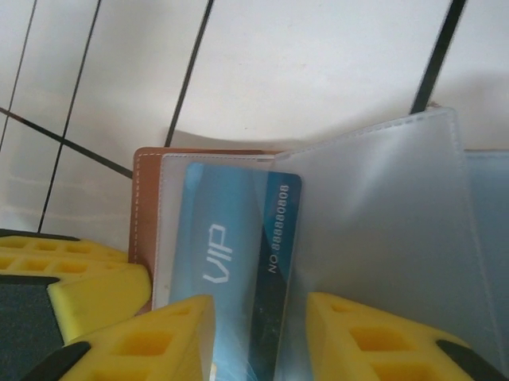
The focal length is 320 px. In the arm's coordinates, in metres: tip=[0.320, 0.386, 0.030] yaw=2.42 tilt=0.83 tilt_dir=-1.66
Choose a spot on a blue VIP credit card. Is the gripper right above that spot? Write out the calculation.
Blue VIP credit card: pixel (237, 222)
Going straight down, the gripper lands at: (268, 307)
Offset right in the picture: about -0.009 m
Offset up in the picture: about 0.027 m
Picture right, in the arm's axes = (cos(yaw), sin(yaw)) = (cos(2.42), sin(2.42)) = (-0.751, 0.661)
Picture up, in the arm's axes = (-sin(yaw), cos(yaw)) = (-0.661, -0.751)
Move = offset right * picture right + offset up * picture up = -0.009 * (-0.751, 0.661) + 0.027 * (-0.661, -0.751) = (-0.011, -0.026) m
New position = tip + move = (0.320, 0.386) + (-0.011, -0.026) = (0.309, 0.360) m
Distance to move = sqrt((-0.011)^2 + (-0.026)^2) = 0.028 m
Lined up (within 0.02 m)? 0.028 >= 0.02, so no
